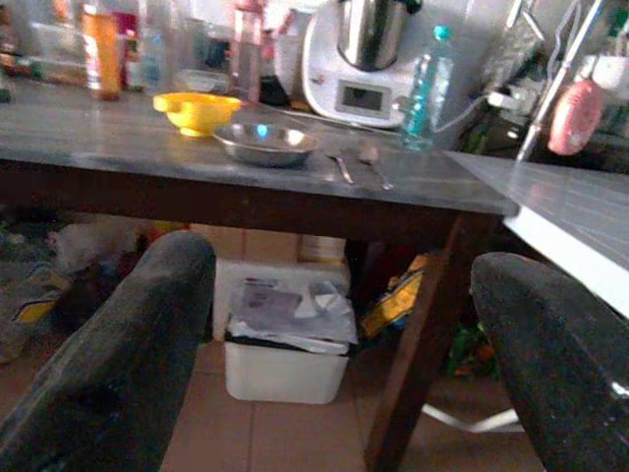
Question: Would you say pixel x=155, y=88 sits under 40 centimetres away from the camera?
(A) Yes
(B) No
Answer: (B) No

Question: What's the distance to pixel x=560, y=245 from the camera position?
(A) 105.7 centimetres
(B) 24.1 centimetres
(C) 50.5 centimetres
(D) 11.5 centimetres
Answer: (C) 50.5 centimetres

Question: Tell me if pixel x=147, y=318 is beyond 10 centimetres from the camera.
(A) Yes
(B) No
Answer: (B) No

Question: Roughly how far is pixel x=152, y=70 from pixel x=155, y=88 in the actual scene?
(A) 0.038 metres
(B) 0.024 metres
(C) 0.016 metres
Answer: (A) 0.038 metres

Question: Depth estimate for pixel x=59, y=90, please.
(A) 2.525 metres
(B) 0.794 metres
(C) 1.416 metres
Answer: (B) 0.794 metres

